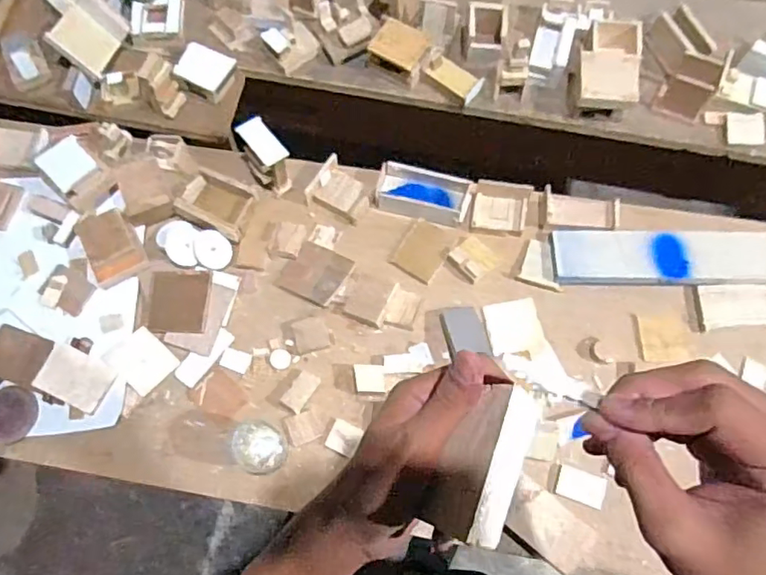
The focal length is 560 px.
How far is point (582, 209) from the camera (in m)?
0.79
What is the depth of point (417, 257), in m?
0.82
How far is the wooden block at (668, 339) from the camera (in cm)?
77.7
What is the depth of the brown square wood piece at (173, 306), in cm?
80.2
